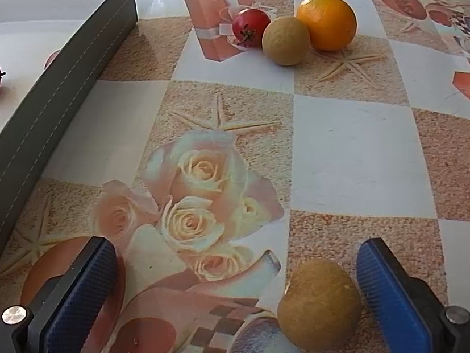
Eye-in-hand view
What's the camera depth reading for the tan round fruit at 287,38? A rough figure will do. Reply in plain English. The camera is 0.17 meters from the tan round fruit at 287,38.
